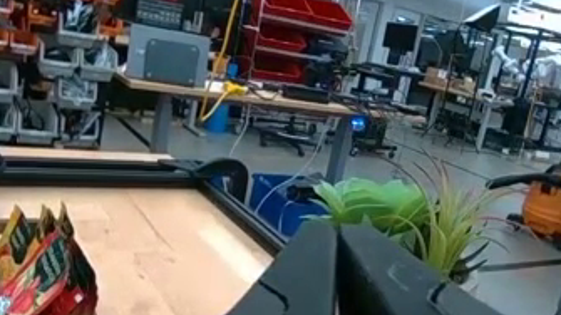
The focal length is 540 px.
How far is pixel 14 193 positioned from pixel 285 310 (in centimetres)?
68.8

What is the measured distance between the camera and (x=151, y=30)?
2.217 m

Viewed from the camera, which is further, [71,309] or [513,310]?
[513,310]

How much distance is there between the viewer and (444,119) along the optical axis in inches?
207.02

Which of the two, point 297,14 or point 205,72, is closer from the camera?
point 205,72

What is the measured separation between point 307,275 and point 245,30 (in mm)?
4322

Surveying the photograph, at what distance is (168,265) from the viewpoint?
0.573 metres

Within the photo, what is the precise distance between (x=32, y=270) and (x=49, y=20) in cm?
186.6

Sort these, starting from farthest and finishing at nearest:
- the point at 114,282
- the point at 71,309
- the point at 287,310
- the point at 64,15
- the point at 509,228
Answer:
the point at 509,228 > the point at 64,15 > the point at 114,282 > the point at 71,309 > the point at 287,310

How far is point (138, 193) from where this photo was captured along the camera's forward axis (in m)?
0.754

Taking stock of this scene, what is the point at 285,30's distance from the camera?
175.73 inches

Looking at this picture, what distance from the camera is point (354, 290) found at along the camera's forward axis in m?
0.086

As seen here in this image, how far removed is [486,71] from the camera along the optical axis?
490.4 centimetres

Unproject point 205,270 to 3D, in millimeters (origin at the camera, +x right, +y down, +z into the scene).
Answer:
(-80, 119, 576)

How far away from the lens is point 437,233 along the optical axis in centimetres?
34.6

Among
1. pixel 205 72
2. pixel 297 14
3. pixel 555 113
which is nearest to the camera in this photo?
pixel 205 72

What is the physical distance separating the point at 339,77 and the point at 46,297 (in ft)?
13.241

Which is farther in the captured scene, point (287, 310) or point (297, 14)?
point (297, 14)

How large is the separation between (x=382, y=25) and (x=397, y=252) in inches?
206.43

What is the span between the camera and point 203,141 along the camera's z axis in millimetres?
4025

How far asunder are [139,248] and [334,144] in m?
2.729

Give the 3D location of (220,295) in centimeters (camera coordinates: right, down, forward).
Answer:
(-5.9, 13.4, 53.3)

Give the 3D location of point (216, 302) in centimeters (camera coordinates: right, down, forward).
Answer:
(-6.1, 13.8, 52.1)
